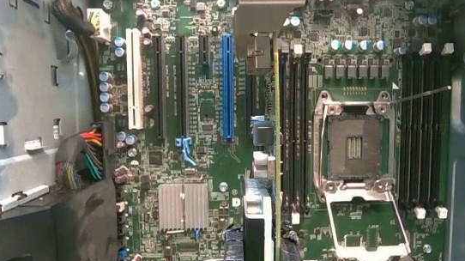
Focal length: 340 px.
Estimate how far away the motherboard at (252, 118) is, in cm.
31.0
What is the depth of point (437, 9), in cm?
30.3
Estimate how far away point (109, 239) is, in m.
0.270
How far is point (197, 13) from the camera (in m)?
0.298
